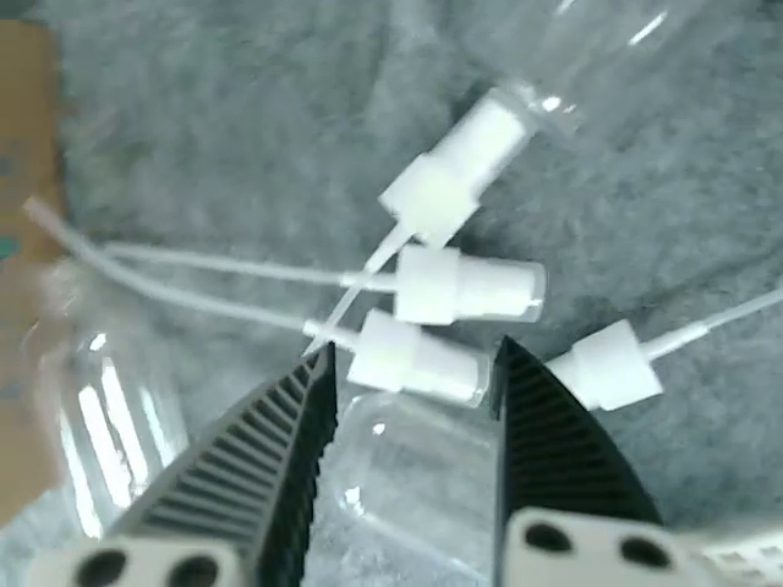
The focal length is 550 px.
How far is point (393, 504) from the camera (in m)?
0.202
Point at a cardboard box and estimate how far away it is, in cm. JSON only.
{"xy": [28, 58], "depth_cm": 16.6}
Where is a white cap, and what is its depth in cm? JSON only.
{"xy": [607, 372], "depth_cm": 15.8}
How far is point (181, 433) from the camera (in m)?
0.208
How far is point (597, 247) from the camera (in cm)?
16.2
